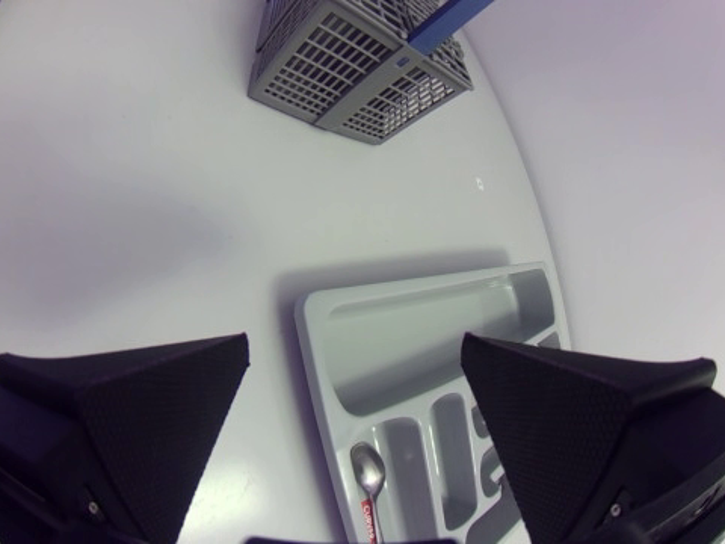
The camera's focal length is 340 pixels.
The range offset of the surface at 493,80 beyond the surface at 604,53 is 21.9 centimeters.
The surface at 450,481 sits 25.6 centimeters from the camera.
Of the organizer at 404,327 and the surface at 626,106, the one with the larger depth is the surface at 626,106.
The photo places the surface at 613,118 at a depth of 50.4 centimeters.
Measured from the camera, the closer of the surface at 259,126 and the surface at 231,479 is the surface at 231,479.
